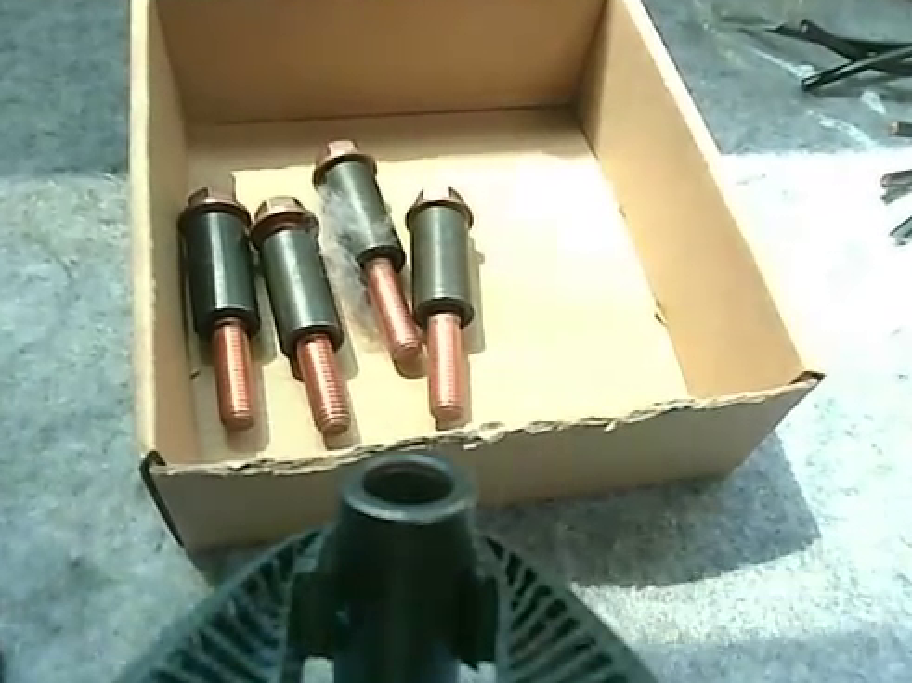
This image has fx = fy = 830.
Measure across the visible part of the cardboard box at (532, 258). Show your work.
Physical size ~ 15.1 cm
Endpoints: (135, 272), (753, 251)
Size in pixels = sqrt((753 - 135)**2 + (272 - 251)**2) = 618 px
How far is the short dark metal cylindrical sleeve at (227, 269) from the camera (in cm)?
23.3
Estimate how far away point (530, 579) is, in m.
0.11
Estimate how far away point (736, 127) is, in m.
0.32
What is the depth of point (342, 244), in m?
0.24
